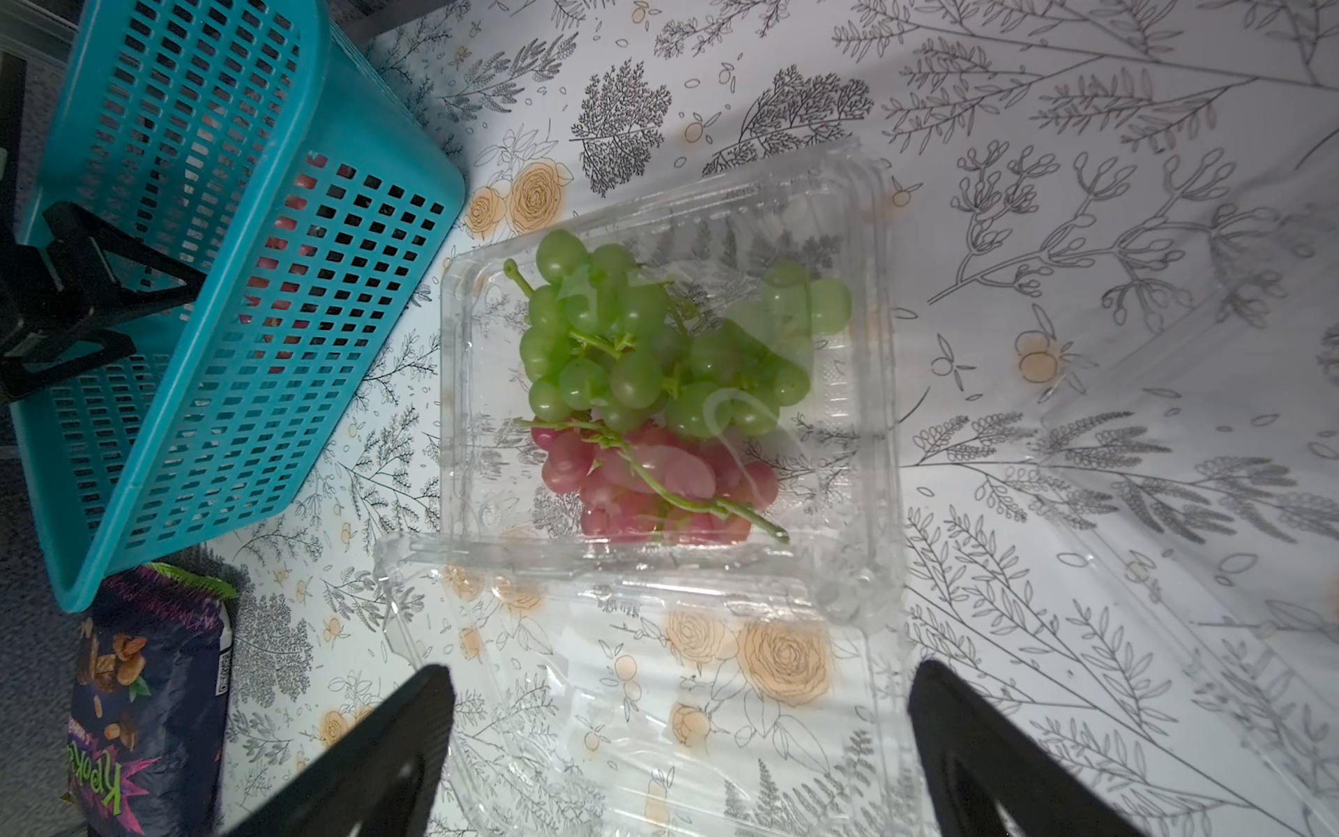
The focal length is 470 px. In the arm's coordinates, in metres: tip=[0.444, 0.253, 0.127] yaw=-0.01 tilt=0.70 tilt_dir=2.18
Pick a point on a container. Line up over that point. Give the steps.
Container: at (797, 213)
Where the gripper would land: (796, 574)
Gap right in the image ≈ 0.005 m
Gap up in the image ≈ 0.143 m
Image right, in the arm's axes = (cos(yaw), sin(yaw)) = (cos(-0.01), sin(-0.01)) = (1.000, -0.010)
Image up, in the arm's axes = (-sin(yaw), cos(yaw)) = (0.010, 1.000)
Move = gap right × image right + gap up × image up = 0.005 × (1.000, -0.010) + 0.143 × (0.010, 1.000) = (0.006, 0.143) m
Goal = tip + move = (0.444, 0.253) + (0.006, 0.143) = (0.450, 0.396) m
Distance to move = √(0.006² + 0.143²) = 0.143 m
Lined up to begin with (within 0.02 m)? 0.143 ≥ 0.02, so no
